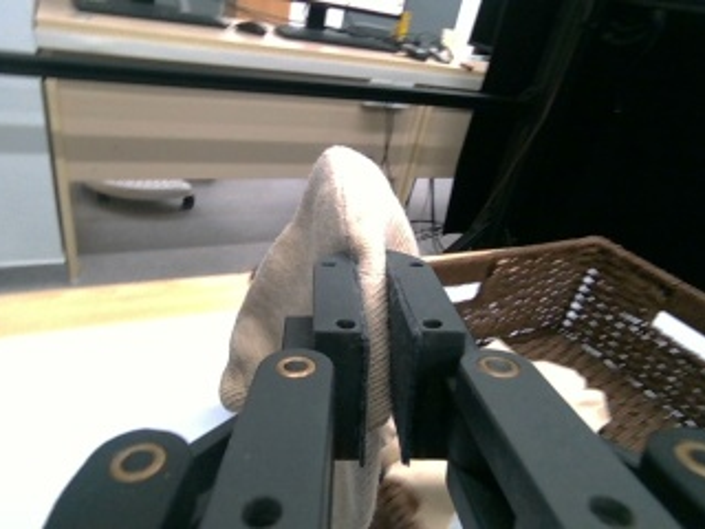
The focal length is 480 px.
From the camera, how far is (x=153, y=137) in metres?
1.37

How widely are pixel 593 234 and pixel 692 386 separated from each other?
3.921 feet

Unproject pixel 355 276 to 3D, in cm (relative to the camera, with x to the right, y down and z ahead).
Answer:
(0.0, 0.2, 9.8)

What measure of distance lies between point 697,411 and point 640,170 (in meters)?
1.15

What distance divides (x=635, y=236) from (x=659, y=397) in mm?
1102

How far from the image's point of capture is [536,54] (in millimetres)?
1552

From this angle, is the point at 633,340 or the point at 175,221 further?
the point at 175,221

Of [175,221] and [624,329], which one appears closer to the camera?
[624,329]

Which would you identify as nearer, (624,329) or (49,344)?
(49,344)

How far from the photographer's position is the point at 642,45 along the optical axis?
4.503 feet

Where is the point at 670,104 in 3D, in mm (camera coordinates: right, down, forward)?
(836, -422, 1316)

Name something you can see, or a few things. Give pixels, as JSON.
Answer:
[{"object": "sock", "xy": [342, 236]}]

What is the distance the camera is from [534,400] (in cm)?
6.5

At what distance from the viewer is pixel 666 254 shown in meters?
1.35

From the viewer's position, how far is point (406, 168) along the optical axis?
186.5 cm

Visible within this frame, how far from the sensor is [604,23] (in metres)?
1.44

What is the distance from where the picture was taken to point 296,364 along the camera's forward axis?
72 millimetres

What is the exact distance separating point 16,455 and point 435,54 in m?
1.85
